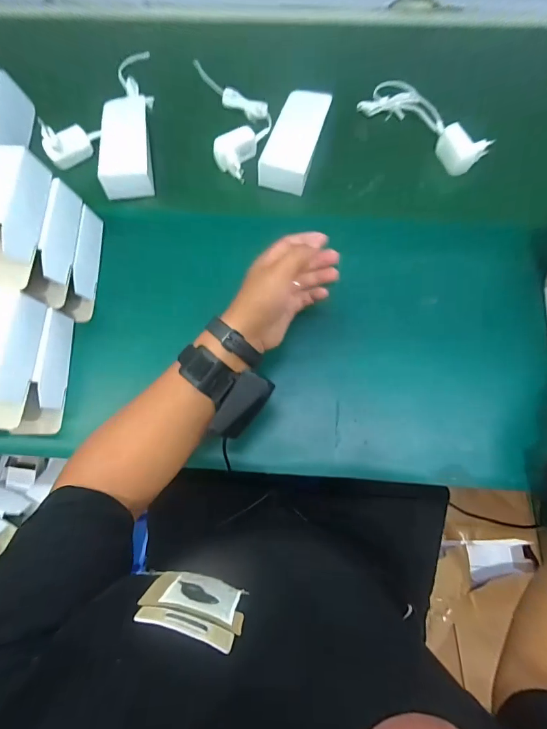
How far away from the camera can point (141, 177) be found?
1.670 ft

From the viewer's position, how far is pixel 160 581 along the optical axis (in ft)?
0.885

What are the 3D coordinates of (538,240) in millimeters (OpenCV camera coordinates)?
(351, -165, 490)

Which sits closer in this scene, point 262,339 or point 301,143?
point 262,339

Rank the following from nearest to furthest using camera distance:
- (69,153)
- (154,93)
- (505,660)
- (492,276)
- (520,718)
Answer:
(520,718) → (505,660) → (492,276) → (69,153) → (154,93)

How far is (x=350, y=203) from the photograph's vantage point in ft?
1.725

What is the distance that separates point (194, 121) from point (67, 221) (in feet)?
1.094

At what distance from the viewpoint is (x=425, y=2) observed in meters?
0.632

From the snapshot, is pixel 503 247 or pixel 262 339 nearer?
pixel 262 339

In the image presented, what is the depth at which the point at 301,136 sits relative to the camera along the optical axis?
0.514 metres

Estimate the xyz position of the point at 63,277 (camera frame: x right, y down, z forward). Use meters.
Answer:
(-0.252, -0.104, 0.445)

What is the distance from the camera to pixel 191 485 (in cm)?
48.9

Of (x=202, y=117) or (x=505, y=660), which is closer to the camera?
(x=505, y=660)

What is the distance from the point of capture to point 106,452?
1.126 feet

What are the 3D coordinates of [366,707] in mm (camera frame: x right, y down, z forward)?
(82, 305, 329)

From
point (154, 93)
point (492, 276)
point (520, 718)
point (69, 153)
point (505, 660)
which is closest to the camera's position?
point (520, 718)

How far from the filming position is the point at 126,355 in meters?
0.613

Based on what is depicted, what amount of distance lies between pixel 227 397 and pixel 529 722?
36.9cm

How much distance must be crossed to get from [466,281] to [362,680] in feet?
1.520

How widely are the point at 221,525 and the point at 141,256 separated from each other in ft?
1.418

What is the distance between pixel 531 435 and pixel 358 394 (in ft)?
0.668

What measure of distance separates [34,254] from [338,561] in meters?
0.475

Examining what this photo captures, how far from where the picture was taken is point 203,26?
60.4 centimetres
